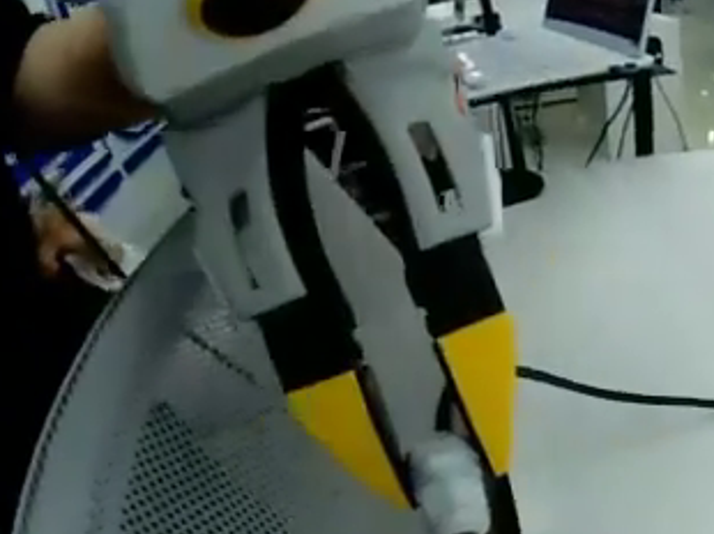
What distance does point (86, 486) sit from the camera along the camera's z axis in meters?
0.143

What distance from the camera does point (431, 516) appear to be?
11.2cm

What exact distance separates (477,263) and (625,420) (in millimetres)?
253

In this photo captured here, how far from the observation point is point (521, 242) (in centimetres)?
50.0

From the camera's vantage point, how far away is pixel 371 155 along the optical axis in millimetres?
133

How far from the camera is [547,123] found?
2.650 m

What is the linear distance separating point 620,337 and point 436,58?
1.052 feet

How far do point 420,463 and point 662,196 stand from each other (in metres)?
0.533

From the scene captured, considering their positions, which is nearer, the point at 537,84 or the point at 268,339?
the point at 268,339

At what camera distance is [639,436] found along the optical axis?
0.276 m

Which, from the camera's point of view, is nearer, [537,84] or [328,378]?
[328,378]

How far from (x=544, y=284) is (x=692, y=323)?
145 millimetres

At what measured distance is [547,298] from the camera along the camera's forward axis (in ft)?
1.378

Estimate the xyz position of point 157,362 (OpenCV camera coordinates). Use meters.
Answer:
(-0.090, 0.038, 0.202)

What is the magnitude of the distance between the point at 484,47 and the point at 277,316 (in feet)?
2.486

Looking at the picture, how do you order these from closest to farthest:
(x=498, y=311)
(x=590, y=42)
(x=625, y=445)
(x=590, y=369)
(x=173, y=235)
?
(x=498, y=311) < (x=173, y=235) < (x=625, y=445) < (x=590, y=369) < (x=590, y=42)

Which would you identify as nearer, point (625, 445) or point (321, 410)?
point (321, 410)

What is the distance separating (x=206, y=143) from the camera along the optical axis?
0.129m

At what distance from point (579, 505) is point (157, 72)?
309 millimetres

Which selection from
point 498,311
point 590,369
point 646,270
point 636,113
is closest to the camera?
point 498,311

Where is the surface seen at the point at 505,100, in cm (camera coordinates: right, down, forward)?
(16.4, -20.4, 53.7)

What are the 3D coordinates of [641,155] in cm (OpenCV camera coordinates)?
(48.4, -22.0, 74.2)

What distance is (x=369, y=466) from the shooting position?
122mm
